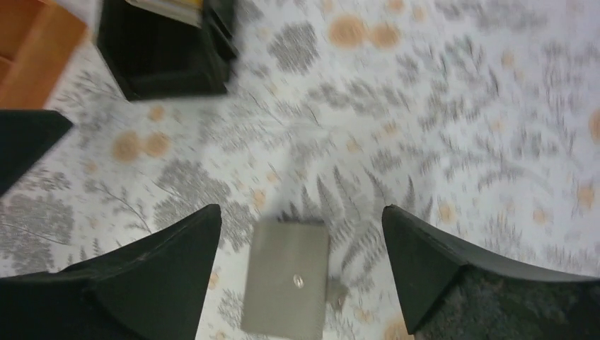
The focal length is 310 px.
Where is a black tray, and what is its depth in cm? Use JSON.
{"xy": [163, 57], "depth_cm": 37.0}
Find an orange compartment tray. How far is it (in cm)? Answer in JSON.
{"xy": [28, 50], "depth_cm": 35.5}
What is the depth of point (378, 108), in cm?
31.1
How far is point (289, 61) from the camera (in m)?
0.339
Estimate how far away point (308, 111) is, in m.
0.325
